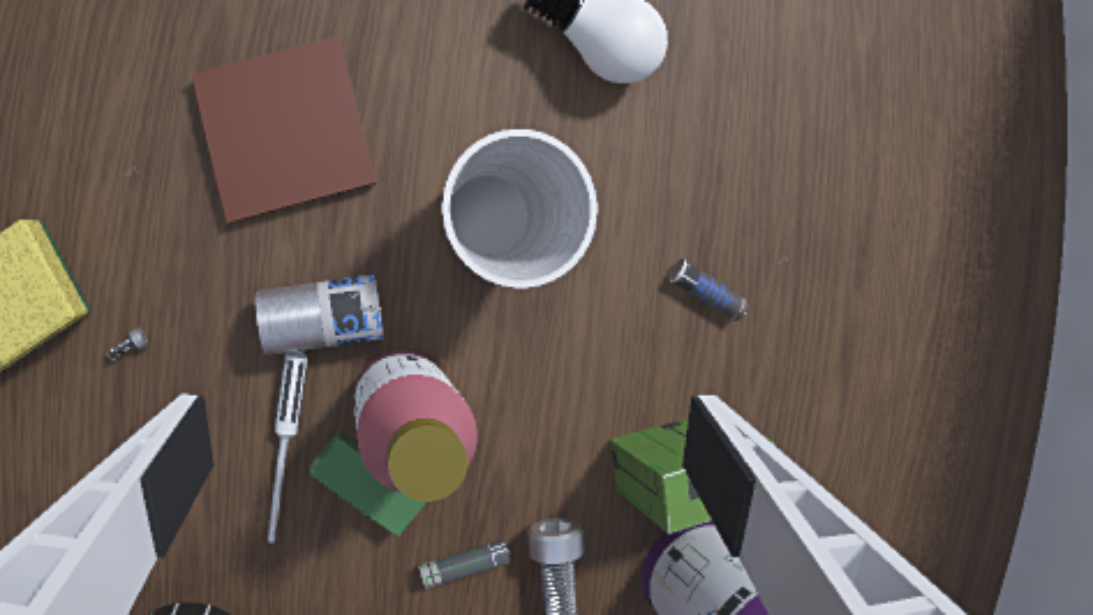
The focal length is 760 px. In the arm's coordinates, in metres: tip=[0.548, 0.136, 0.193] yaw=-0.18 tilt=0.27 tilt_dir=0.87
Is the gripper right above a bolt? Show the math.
Bolt: pixel (130, 343)
Spot straight below the gripper: (384, 324)
Offset right in the picture ≈ -0.137 m
Offset up in the picture ≈ -0.009 m
Picture right, in the arm's axes = (cos(yaw), sin(yaw)) = (cos(-0.18), sin(-0.18)) = (0.984, -0.179)
Picture up, in the arm's axes = (-sin(yaw), cos(yaw)) = (0.179, 0.984)
Move = offset right × picture right + offset up × picture up = -0.137 × (0.984, -0.179) + (-0.009) × (0.179, 0.984) = (-0.136, 0.016) m
Target = tip + move = (0.548, 0.136) + (-0.136, 0.016) = (0.412, 0.152) m
Length of the move = √((-0.136)² + 0.016²) = 0.137 m
Lined up (within 0.02 m)? 0.137 ≥ 0.02, so no
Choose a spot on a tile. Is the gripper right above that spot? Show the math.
Tile: pixel (283, 130)
Spot straight below the gripper: (384, 324)
Offset right in the picture ≈ -0.053 m
Offset up in the picture ≈ 0.102 m
Picture right, in the arm's axes = (cos(yaw), sin(yaw)) = (cos(-0.18), sin(-0.18)) = (0.984, -0.179)
Picture up, in the arm's axes = (-sin(yaw), cos(yaw)) = (0.179, 0.984)
Move = offset right × picture right + offset up × picture up = -0.053 × (0.984, -0.179) + 0.102 × (0.179, 0.984) = (-0.034, 0.110) m
Target = tip + move = (0.548, 0.136) + (-0.034, 0.110) = (0.514, 0.246) m
Length of the move = √((-0.034)² + 0.110²) = 0.115 m
Lined up (within 0.02 m)? 0.115 ≥ 0.02, so no
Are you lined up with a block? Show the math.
Block: pixel (359, 486)
Spot straight below the gripper: (384, 324)
Offset right in the picture ≈ -0.015 m
Offset up in the picture ≈ -0.084 m
Picture right, in the arm's axes = (cos(yaw), sin(yaw)) = (cos(-0.18), sin(-0.18)) = (0.984, -0.179)
Picture up, in the arm's axes = (-sin(yaw), cos(yaw)) = (0.179, 0.984)
Move = offset right × picture right + offset up × picture up = -0.015 × (0.984, -0.179) + (-0.084) × (0.179, 0.984) = (-0.030, -0.080) m
Target = tip + move = (0.548, 0.136) + (-0.030, -0.080) = (0.518, 0.056) m
Length of the move = √((-0.030)² + (-0.080)²) = 0.085 m
Lined up (within 0.02 m)? 0.085 ≥ 0.02, so no
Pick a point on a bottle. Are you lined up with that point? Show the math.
Bottle: pixel (412, 426)
Spot straight below the gripper: (384, 324)
Offset right in the picture ≈ 0.004 m
Offset up in the picture ≈ -0.026 m
Picture right, in the arm's axes = (cos(yaw), sin(yaw)) = (cos(-0.18), sin(-0.18)) = (0.984, -0.179)
Picture up, in the arm's axes = (-sin(yaw), cos(yaw)) = (0.179, 0.984)
Move = offset right × picture right + offset up × picture up = 0.004 × (0.984, -0.179) + (-0.026) × (0.179, 0.984) = (-0.001, -0.026) m
Target = tip + move = (0.548, 0.136) + (-0.001, -0.026) = (0.547, 0.110) m
Length of the move = √((-0.001)² + (-0.026)²) = 0.026 m
Lined up (within 0.02 m)? 0.026 ≥ 0.02, so no
